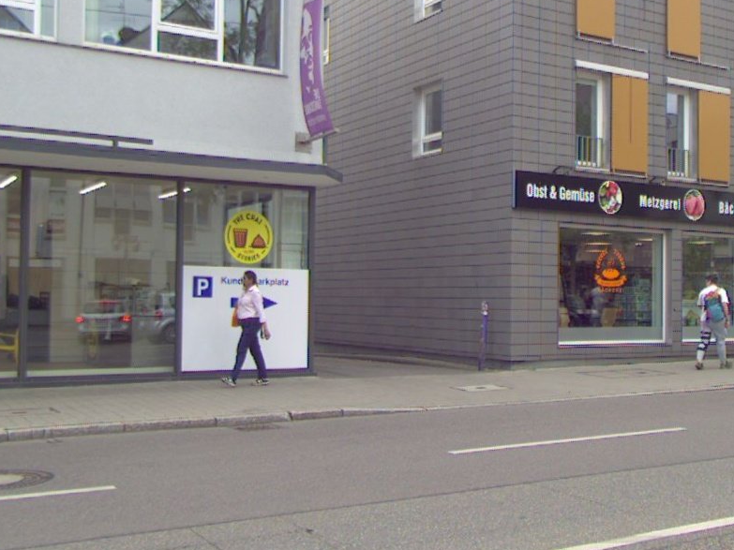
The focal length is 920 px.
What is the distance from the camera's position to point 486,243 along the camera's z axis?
17004 millimetres

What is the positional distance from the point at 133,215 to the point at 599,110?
30.2ft

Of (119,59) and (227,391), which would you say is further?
(119,59)

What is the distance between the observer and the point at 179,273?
13924 millimetres

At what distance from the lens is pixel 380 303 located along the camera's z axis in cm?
2034

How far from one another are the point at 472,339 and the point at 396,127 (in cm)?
505

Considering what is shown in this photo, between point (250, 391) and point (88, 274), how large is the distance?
645 centimetres

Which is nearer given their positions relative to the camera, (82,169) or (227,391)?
(227,391)

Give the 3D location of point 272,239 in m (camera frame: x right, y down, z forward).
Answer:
(-1.54, -0.56, 15.06)

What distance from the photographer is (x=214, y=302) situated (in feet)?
46.6

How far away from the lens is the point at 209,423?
395 inches

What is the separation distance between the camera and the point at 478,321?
16719mm

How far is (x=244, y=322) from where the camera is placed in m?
13.6

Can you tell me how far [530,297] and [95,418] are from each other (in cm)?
925

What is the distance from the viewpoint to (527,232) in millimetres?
16753

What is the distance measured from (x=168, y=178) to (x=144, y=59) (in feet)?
7.94

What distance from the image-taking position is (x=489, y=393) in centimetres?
1240

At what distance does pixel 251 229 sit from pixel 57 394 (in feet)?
13.9

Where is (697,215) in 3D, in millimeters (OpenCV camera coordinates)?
(6853, -1198, 18944)

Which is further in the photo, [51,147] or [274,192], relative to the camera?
[274,192]

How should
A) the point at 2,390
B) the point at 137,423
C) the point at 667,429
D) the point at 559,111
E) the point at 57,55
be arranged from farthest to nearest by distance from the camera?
the point at 559,111, the point at 57,55, the point at 2,390, the point at 137,423, the point at 667,429

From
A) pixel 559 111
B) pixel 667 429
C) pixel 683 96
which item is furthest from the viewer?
pixel 683 96

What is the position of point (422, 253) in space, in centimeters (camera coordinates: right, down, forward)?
(113, -41, 1881)
